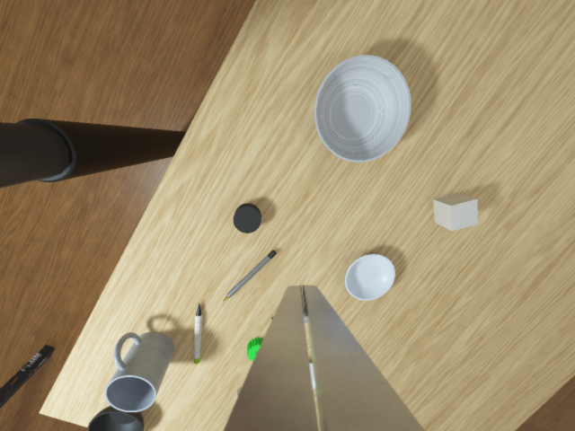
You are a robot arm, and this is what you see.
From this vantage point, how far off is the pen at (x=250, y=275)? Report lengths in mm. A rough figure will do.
About 469 mm

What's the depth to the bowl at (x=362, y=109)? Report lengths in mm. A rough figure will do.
About 411 mm

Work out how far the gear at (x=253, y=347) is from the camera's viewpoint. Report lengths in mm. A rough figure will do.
About 504 mm

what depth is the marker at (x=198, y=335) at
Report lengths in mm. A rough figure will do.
About 492 mm

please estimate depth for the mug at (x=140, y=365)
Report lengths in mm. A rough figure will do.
About 424 mm

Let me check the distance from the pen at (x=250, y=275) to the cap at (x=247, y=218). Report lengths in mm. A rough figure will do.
About 113 mm

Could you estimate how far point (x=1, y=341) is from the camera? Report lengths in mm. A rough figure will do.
About 1265 mm

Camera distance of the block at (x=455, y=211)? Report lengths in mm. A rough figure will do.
About 433 mm

